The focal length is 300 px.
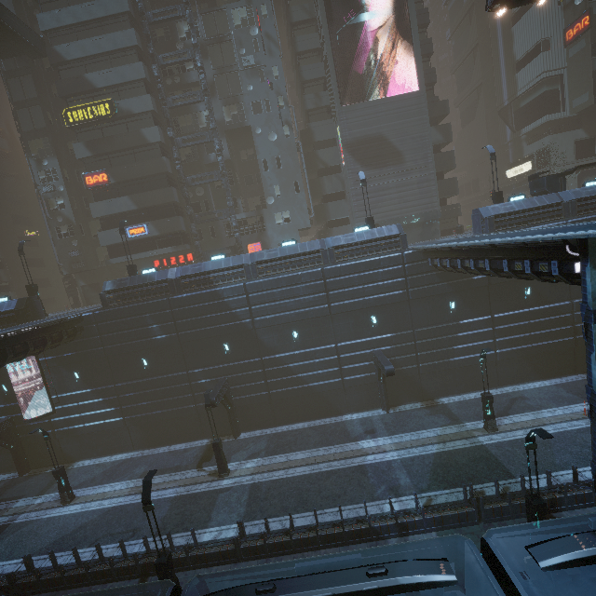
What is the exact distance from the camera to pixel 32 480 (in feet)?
76.9

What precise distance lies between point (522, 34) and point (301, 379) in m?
53.8

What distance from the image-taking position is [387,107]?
3097cm

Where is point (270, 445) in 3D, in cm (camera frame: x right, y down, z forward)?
(-202, 1084, 2189)

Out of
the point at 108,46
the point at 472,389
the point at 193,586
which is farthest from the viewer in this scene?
the point at 108,46

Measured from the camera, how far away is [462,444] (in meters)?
18.2

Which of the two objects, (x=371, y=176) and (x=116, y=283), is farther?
(x=371, y=176)

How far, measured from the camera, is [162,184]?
102 feet

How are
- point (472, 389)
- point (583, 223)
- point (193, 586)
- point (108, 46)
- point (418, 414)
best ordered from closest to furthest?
point (193, 586), point (583, 223), point (418, 414), point (472, 389), point (108, 46)

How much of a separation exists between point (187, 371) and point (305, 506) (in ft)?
43.5

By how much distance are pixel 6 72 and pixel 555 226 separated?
5003 centimetres

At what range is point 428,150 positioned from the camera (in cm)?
3150

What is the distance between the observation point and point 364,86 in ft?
159

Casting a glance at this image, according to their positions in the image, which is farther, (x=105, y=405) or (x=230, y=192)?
(x=230, y=192)

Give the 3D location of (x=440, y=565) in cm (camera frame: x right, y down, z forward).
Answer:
(349, 653, 727)

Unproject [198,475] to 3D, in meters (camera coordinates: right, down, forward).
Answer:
(-6.72, 12.03, 20.20)

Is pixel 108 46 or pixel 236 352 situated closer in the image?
pixel 236 352

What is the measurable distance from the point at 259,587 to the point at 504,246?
1519cm

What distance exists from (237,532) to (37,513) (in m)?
14.7

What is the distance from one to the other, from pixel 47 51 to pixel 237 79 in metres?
18.3

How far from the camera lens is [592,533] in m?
7.21

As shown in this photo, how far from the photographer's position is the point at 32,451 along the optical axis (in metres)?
24.9

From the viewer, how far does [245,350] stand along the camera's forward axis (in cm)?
2344
